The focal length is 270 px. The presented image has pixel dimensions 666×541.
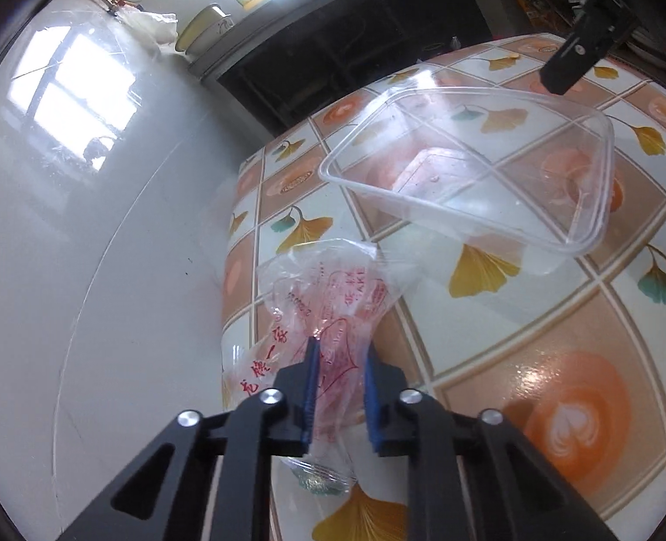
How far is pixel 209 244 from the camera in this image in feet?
0.948

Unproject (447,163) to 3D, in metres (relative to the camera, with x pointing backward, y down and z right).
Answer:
(-0.157, -0.072, 0.076)

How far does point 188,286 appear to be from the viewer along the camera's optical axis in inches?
8.86

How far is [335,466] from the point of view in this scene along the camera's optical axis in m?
0.093

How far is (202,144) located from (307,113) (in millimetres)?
960

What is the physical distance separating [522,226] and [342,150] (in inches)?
7.33

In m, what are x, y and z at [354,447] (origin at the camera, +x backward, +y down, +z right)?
(-0.096, 0.076, 0.009)

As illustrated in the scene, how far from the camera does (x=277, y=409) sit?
72mm

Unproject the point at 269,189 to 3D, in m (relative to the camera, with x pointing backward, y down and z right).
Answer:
(-0.287, -0.092, -0.071)

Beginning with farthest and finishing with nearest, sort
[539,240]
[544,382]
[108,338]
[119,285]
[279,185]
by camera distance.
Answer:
1. [279,185]
2. [119,285]
3. [108,338]
4. [539,240]
5. [544,382]

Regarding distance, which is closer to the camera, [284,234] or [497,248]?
[497,248]

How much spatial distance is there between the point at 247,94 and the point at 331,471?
4.253 feet

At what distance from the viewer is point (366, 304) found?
0.436 feet

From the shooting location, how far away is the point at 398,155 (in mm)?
191

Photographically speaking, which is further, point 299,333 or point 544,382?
point 299,333

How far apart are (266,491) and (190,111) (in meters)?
0.639

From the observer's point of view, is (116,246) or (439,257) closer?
(439,257)

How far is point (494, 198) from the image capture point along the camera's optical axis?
0.409ft

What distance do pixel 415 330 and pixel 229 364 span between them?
0.420 ft

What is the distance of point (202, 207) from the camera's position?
1.040 ft

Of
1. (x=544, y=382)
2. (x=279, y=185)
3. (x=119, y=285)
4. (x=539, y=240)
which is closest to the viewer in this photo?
(x=544, y=382)

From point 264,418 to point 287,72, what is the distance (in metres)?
1.392

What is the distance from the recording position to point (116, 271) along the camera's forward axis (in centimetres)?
15.8
